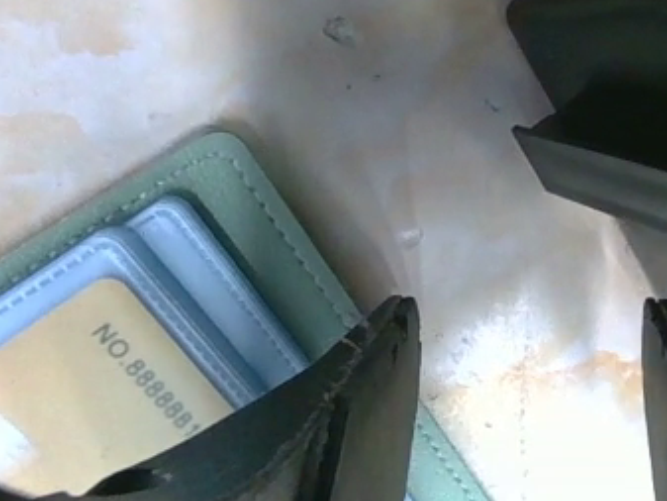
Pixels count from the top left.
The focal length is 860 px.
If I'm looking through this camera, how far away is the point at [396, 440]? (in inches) Roughly 4.7in.
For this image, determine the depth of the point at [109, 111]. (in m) Around 0.139m.
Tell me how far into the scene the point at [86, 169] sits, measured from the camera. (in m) Estimated at 0.141m.
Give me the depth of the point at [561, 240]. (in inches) Roughly 6.4in.
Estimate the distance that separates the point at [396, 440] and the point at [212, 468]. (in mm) I get 44mm.
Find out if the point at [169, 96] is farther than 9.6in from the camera nope
